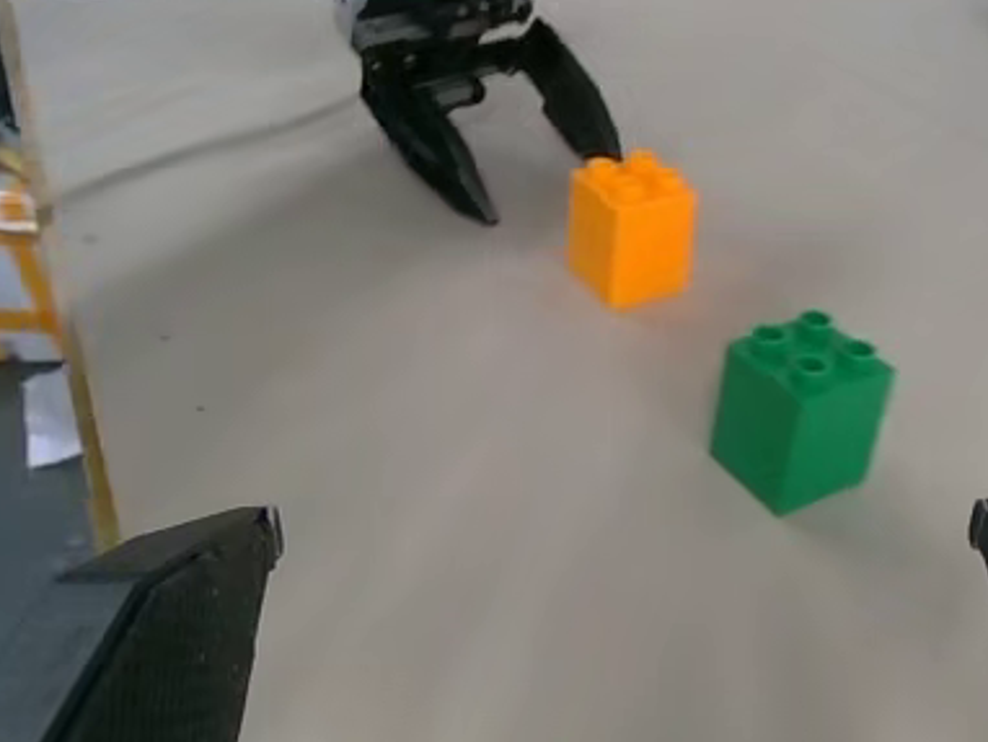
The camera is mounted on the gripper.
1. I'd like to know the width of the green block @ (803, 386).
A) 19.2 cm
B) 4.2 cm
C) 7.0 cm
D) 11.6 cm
B
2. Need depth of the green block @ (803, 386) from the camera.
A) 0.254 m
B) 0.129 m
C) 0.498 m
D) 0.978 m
A
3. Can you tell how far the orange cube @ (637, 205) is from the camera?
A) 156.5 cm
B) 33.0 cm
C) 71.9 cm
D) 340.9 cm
B
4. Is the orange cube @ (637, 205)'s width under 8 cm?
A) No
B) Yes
B
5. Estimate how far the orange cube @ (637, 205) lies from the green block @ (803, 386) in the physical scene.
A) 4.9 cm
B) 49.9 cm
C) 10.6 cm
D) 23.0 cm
C
